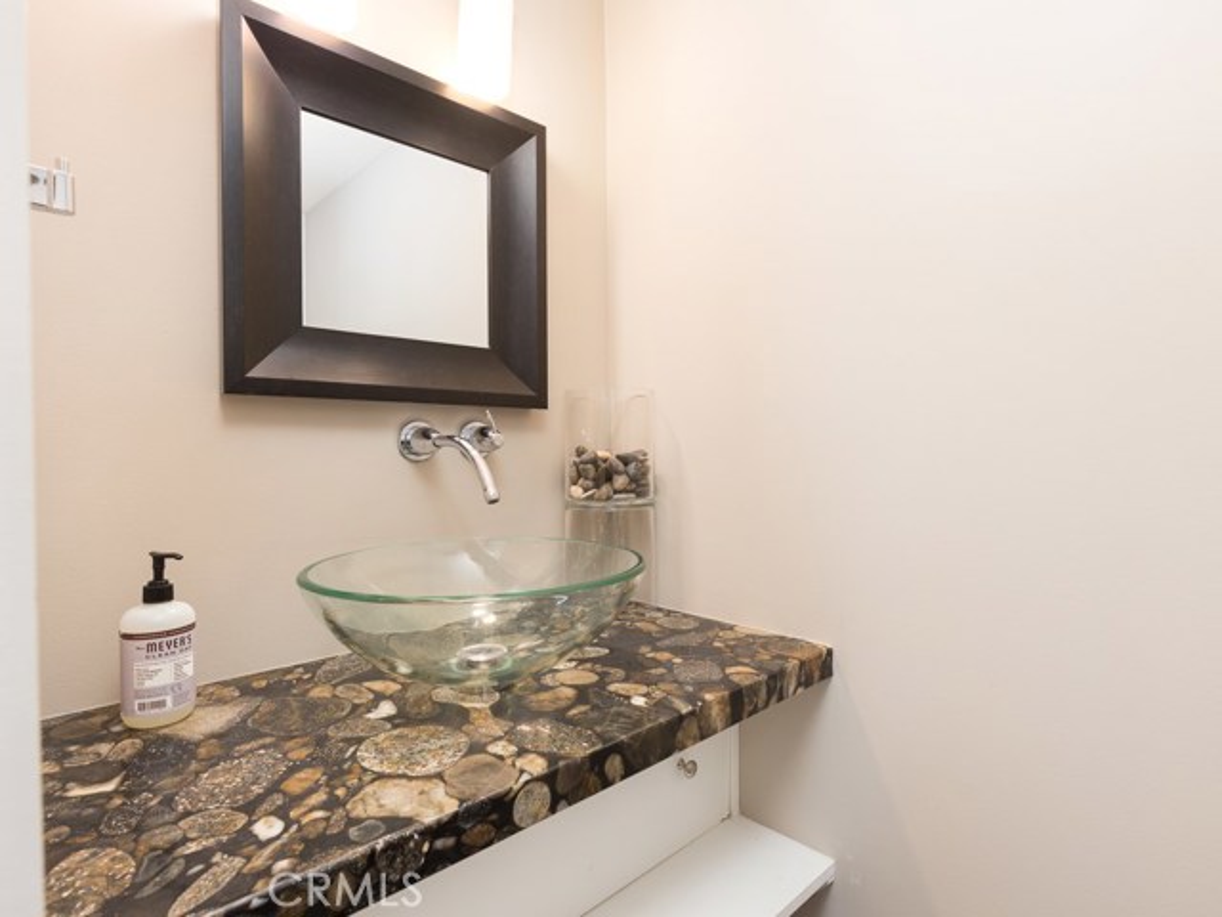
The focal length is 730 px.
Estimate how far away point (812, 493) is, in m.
1.051
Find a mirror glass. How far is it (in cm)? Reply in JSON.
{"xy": [392, 237], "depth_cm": 107.9}
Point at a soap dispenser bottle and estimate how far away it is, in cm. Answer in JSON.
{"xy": [157, 654], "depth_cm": 79.7}
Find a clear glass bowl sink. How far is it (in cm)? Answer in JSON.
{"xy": [470, 606], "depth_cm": 84.7}
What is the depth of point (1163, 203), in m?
0.773
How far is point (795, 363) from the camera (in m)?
1.069
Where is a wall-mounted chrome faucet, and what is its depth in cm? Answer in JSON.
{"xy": [464, 442], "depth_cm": 111.1}
